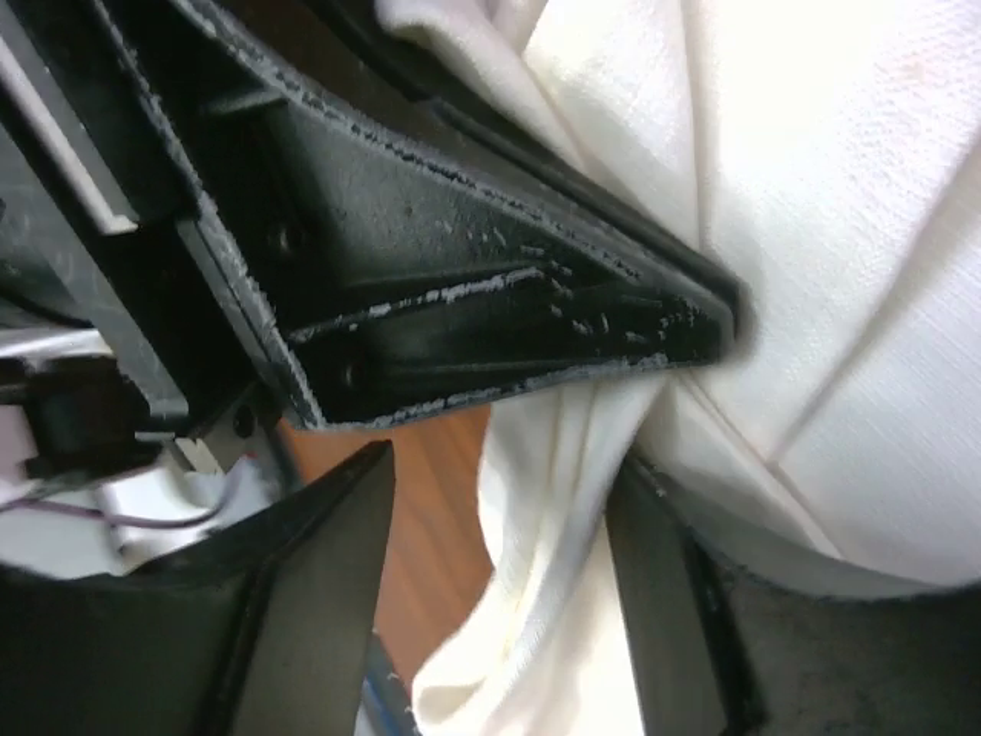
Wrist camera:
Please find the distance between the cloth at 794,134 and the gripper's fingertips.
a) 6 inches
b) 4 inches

b

